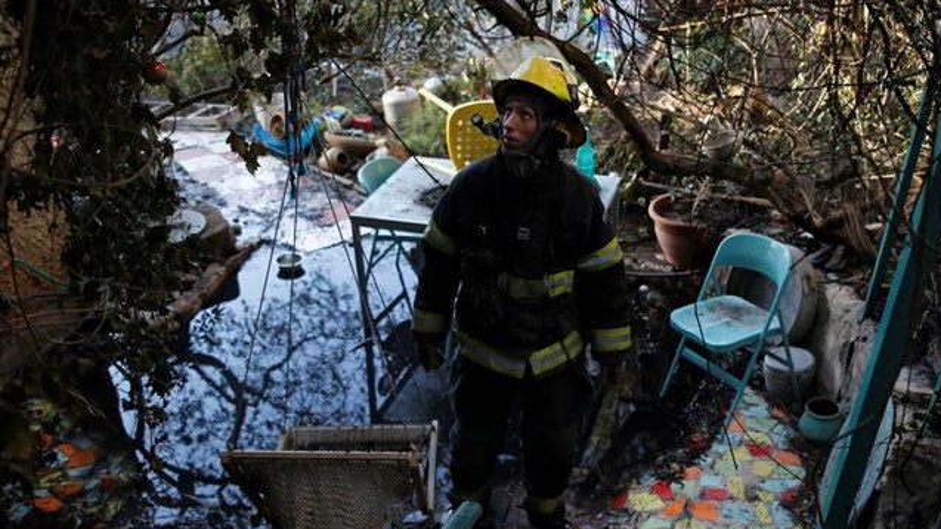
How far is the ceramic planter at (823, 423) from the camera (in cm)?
433.2
